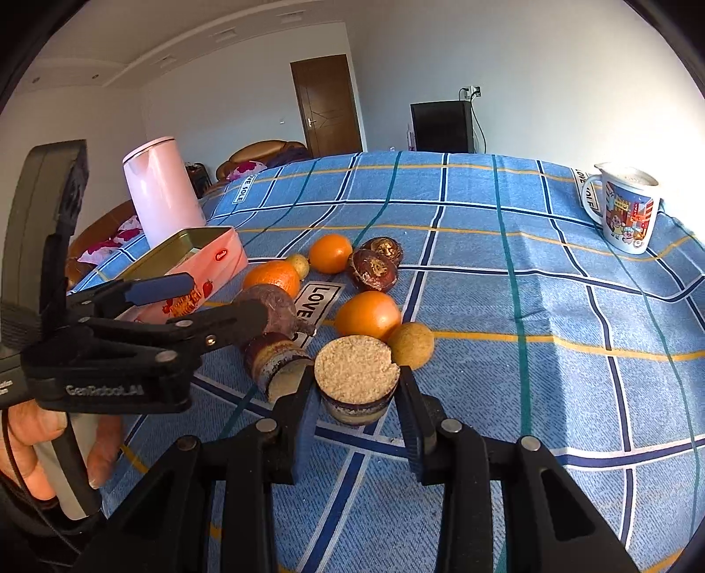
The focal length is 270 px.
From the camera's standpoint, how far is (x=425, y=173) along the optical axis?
1.194 ft

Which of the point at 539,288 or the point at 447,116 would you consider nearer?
the point at 539,288

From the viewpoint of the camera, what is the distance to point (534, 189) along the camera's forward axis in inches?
11.72

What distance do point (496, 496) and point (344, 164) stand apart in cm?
47.2

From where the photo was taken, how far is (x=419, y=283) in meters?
0.212

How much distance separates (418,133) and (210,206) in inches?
73.77

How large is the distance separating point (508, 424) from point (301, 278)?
0.642 feet

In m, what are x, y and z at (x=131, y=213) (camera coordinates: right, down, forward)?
(-2.698, -1.081, 2.277)

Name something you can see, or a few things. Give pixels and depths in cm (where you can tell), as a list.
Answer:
- cut fruit slice [355, 375]: 10.0 cm
- pink kettle [159, 190]: 36.8 cm
- printed mug [626, 212]

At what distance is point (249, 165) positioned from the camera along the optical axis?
10.193ft

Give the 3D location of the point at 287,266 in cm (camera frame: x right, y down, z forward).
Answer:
(-5.4, -2.9, 20.6)

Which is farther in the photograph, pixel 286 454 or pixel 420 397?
pixel 420 397

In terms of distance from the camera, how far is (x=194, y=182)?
321.4 cm

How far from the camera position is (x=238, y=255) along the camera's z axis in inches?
10.92

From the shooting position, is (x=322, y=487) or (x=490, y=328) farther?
(x=490, y=328)

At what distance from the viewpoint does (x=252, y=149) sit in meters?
3.272

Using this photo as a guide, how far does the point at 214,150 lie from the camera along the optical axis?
3.335 metres

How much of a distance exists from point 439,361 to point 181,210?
0.512 meters
